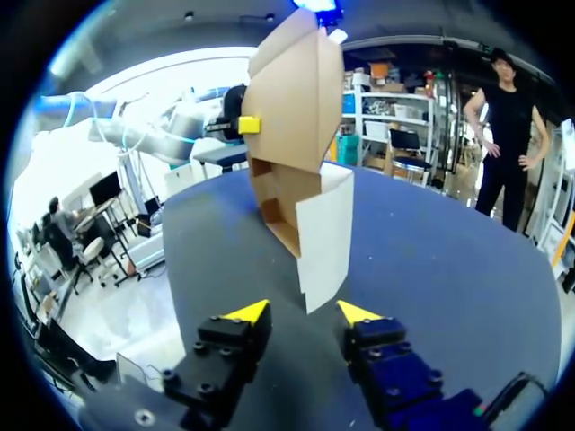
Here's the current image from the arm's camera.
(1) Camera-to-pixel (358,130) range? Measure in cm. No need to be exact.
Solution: 256 cm
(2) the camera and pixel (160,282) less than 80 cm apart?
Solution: Nope
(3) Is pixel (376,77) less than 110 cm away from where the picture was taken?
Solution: Nope
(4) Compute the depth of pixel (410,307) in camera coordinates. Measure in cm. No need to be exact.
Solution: 18 cm
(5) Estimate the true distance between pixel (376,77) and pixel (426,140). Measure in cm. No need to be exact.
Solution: 115 cm
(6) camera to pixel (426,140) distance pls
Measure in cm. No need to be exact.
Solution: 188 cm
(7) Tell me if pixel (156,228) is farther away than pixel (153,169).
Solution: Nope
